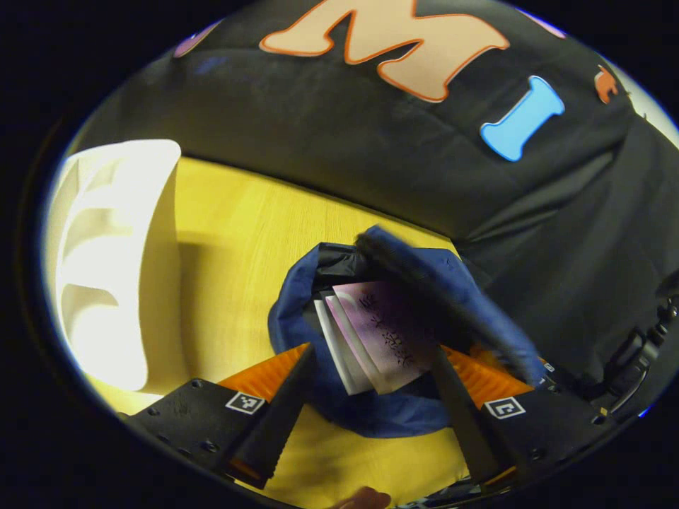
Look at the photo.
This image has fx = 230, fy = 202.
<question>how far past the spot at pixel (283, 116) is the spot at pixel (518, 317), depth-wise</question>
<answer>18.8 cm.</answer>
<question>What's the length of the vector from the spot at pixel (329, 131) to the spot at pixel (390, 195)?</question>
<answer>21.2 cm.</answer>
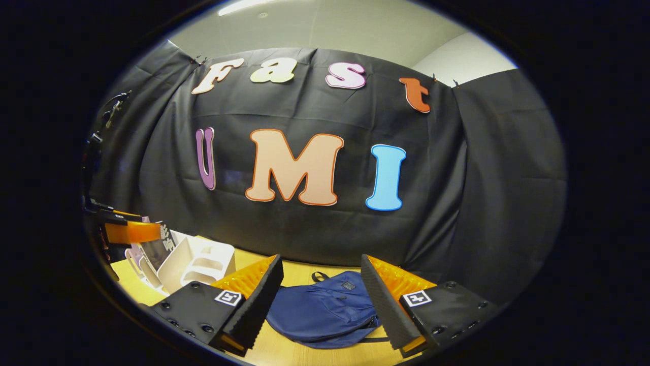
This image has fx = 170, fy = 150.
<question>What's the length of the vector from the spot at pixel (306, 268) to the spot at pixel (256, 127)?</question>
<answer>76.3 cm.</answer>
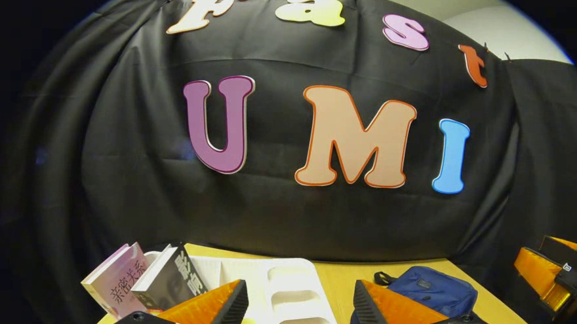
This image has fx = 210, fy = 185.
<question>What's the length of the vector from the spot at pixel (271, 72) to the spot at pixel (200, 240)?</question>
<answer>62.2 cm.</answer>
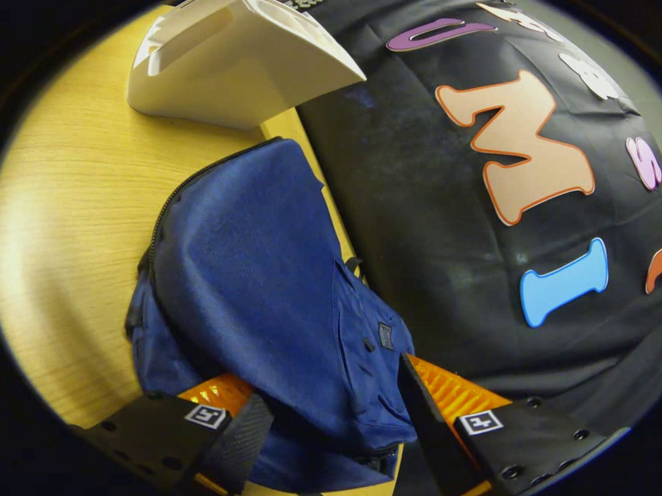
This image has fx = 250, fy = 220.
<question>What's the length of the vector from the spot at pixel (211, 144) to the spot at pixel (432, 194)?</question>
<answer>44.9 cm.</answer>
